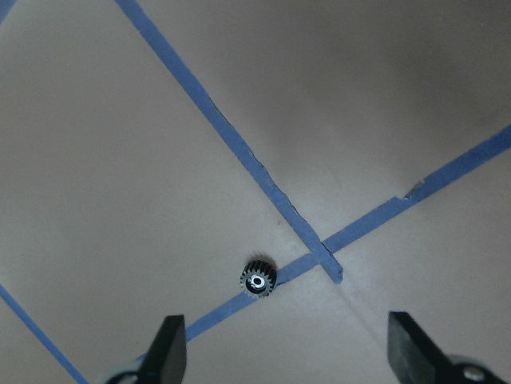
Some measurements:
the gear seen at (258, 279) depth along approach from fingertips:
0.07 m
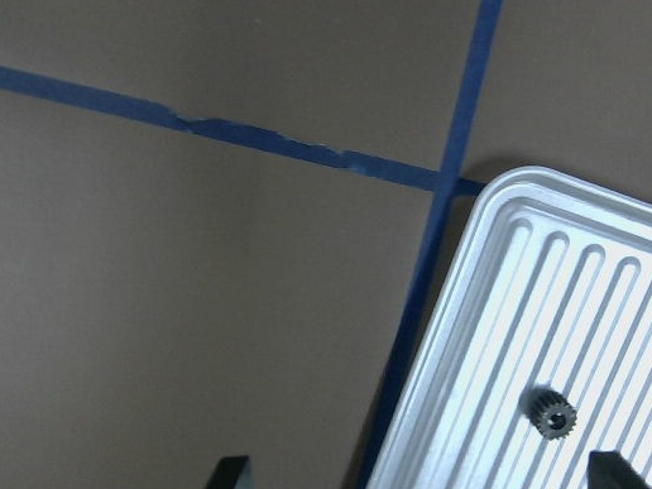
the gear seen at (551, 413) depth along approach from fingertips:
0.13 m
